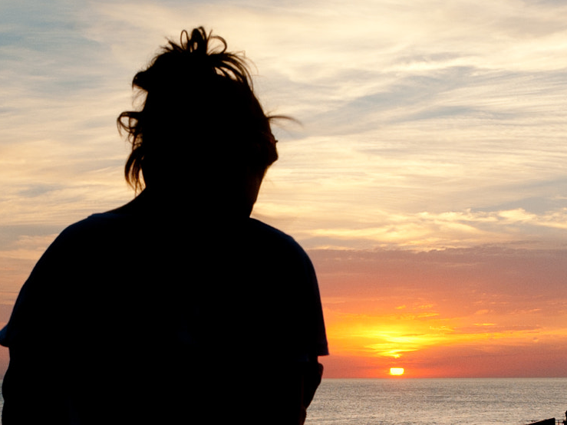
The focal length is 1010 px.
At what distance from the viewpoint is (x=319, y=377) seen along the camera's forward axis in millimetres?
2490

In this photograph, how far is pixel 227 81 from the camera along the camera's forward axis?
2.29 meters

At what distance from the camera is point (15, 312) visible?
7.27 feet

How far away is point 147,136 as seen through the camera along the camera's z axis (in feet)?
7.64
